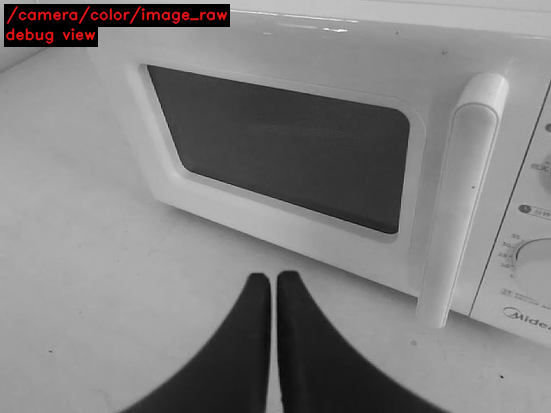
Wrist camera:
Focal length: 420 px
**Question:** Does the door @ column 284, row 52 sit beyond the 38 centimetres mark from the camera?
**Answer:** nope

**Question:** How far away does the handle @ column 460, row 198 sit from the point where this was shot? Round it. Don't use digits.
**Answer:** twenty-three centimetres

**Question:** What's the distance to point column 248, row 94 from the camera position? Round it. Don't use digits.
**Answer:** thirty-one centimetres

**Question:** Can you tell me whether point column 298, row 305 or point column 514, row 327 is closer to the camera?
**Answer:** point column 298, row 305

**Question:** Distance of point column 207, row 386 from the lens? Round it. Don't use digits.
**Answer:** seven centimetres

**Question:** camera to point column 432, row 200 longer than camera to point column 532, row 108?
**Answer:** yep

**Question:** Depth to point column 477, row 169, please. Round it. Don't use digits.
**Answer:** twenty-two centimetres

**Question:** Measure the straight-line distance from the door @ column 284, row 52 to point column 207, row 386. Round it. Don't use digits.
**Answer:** twenty-three centimetres

